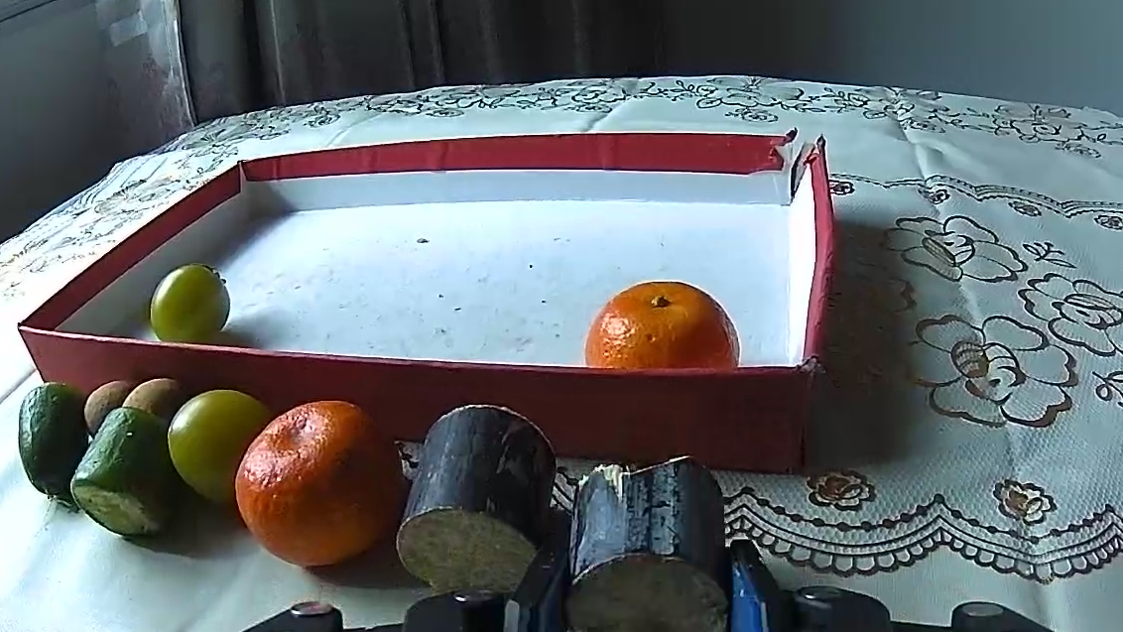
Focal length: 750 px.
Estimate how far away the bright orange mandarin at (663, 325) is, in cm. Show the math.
Real span ≈ 3.9 cm
Endpoints: (590, 325), (732, 325)
Apparent span = 732 − 590 = 142 px
Depth = focal length × real span ÷ apparent span = 750 × 3.9 ÷ 142 = 20.6 cm
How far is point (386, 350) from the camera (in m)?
0.257
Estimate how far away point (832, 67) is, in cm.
108.8
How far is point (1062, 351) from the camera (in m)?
0.236
